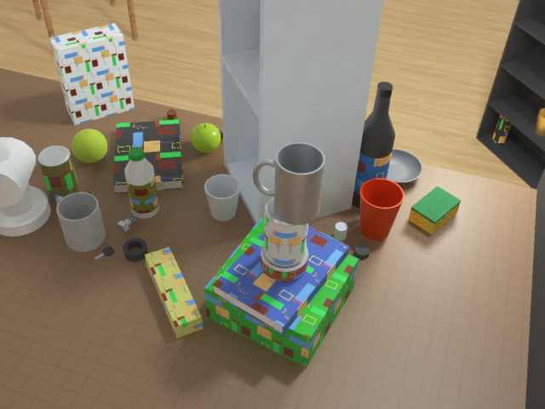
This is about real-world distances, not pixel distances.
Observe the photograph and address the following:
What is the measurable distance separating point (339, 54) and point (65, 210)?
0.637 meters

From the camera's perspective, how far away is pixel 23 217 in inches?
52.13

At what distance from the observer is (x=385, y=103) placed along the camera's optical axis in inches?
48.87

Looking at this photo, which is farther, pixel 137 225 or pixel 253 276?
pixel 137 225

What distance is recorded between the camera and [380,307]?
1.227m

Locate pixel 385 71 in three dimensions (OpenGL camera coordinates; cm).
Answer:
(52.5, 62.0, -296.6)

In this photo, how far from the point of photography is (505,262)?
1315 mm

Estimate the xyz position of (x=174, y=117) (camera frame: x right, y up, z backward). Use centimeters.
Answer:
(-24.7, 22.1, -161.3)

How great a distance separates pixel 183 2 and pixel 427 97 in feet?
4.674

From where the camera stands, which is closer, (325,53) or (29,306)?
(325,53)

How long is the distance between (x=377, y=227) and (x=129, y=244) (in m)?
0.511

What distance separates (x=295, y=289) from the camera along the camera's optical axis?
111.0 cm

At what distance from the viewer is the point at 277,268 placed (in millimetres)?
1099

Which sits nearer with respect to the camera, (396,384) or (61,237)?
(396,384)

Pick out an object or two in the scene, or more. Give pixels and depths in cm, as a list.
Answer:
- box (93,72): 153.3 cm

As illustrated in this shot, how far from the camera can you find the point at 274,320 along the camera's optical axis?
106.2 centimetres

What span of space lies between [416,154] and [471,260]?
4.184ft

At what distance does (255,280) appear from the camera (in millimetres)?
1121
